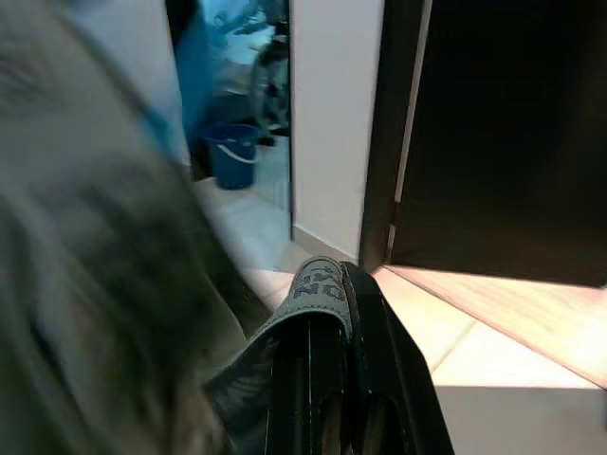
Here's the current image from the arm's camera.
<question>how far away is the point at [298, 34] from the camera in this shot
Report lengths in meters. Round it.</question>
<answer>1.09 meters</answer>
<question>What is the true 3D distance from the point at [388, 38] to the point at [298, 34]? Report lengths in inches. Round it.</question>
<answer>11 inches</answer>
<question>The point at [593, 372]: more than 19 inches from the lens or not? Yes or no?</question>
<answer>yes</answer>
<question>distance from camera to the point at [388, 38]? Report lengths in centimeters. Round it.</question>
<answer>96 centimeters</answer>
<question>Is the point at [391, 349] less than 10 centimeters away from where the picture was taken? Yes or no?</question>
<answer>yes</answer>
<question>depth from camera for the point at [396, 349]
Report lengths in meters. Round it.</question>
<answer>0.07 meters</answer>
